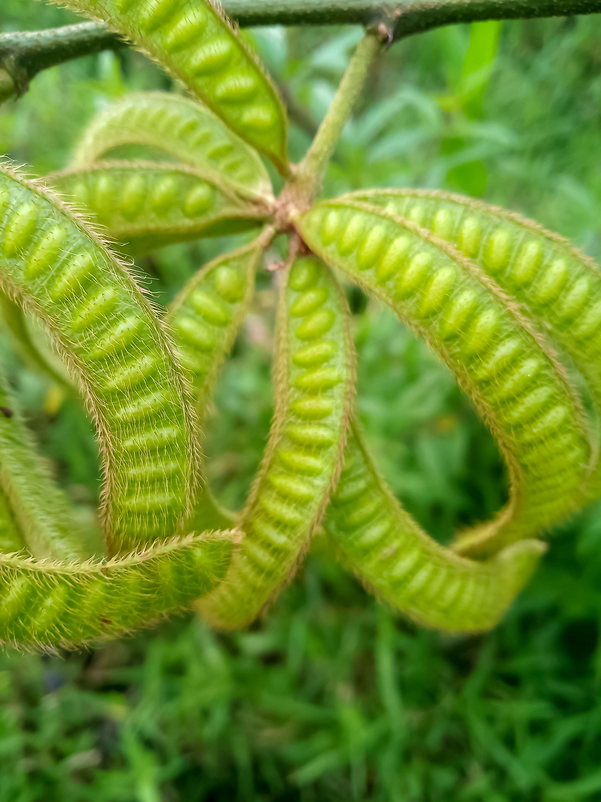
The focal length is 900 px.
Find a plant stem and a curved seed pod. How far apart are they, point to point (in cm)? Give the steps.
Plant stem: pixel (335, 119), depth ~ 13.4 cm
Curved seed pod: pixel (291, 443), depth ~ 12.2 cm
Offset across the image ~ 4.8 cm
Depth offset = 13.4 - 12.2 = 1.2 cm
Total distance = sqrt(offset across the image**2 + depth offset**2) = sqrt(4.8**2 + 1.2**2) = 4.9 cm
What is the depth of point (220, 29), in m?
0.12
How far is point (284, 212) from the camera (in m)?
0.13
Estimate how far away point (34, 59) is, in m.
0.13
